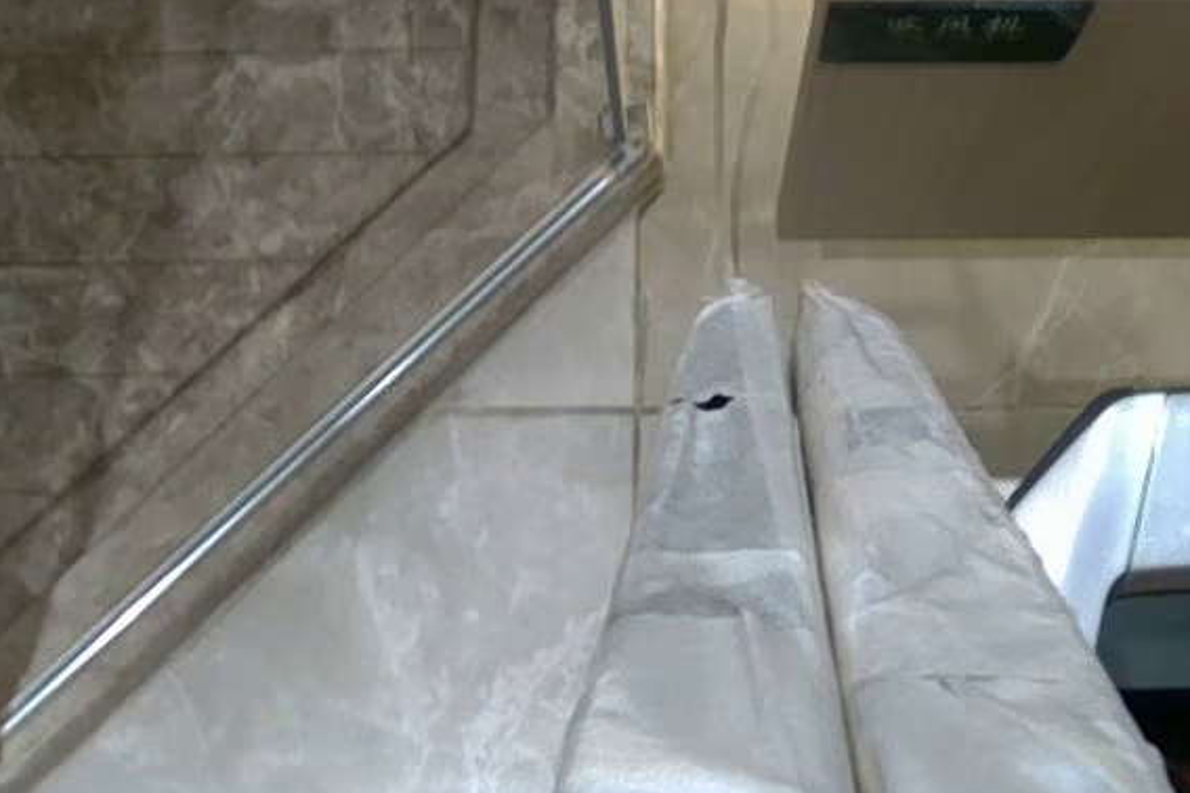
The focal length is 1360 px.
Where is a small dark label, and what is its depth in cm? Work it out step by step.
Position in the image: (958, 30)
Opposite edges: (823, 31), (1081, 31)
Size in the image = 1081 - 823 = 258 px
Actual size ≈ 9.7 cm
Distance = focal length × actual size / size in the image = 1360 × 9.7 / 258 = 51.1 cm
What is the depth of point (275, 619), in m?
0.886
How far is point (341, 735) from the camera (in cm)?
86.9
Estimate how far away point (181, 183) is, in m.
0.948
